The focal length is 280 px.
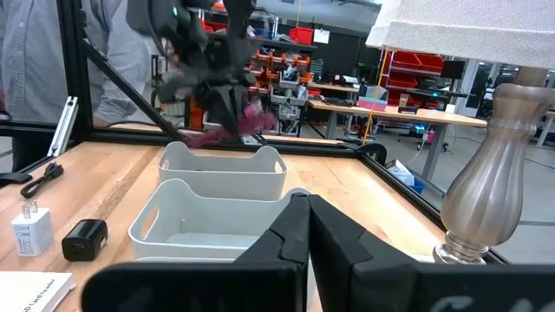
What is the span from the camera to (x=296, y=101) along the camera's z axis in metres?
2.11

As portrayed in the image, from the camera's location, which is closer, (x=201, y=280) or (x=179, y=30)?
(x=201, y=280)

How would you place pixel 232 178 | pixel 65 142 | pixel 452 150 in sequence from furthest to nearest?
pixel 452 150, pixel 65 142, pixel 232 178

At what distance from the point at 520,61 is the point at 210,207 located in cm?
33.1

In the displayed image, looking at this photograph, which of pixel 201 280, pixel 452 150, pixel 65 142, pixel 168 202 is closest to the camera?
pixel 201 280

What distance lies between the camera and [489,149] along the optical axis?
23.2cm

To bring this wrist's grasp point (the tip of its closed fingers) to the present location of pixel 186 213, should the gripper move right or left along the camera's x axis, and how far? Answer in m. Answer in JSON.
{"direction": "left", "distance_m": 0.131}

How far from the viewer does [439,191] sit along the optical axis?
2.48 meters

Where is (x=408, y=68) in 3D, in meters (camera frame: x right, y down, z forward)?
(1.685, -1.157, 3.639)

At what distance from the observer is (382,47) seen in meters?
0.19

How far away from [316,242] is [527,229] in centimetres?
284.7

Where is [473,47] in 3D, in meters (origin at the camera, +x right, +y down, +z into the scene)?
(0.098, -0.056, 0.141)

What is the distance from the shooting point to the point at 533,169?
359.0cm

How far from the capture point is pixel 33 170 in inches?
19.23

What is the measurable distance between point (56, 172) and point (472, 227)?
23.67 inches

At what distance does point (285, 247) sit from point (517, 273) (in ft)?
0.14

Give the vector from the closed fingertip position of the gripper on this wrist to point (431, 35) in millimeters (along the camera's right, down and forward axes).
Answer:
(75, -87, 47)

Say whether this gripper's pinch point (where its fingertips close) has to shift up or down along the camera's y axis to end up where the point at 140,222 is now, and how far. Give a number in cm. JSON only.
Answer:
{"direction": "down", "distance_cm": 4.5}

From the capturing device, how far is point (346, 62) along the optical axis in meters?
3.66

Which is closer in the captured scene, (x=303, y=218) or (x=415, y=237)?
(x=303, y=218)

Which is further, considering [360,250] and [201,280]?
[360,250]

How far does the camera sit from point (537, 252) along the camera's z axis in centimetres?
185.3

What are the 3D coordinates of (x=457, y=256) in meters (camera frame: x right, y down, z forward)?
(0.168, 0.094, 0.262)

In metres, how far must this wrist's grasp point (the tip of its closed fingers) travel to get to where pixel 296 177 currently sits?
0.50

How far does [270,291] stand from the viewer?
3.5cm

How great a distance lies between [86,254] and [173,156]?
201 mm

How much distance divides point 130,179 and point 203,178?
20.1 centimetres
